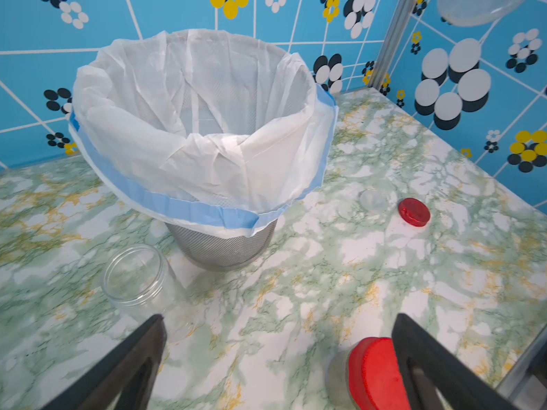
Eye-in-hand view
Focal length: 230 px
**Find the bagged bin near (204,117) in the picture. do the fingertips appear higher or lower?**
lower

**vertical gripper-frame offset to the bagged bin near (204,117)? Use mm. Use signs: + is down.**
-21

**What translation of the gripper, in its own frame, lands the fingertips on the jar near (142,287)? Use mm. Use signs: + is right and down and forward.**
[-118, 75, 88]

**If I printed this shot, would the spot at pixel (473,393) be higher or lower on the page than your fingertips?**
lower

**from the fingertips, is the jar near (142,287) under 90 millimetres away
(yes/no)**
no

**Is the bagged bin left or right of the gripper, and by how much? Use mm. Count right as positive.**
-117

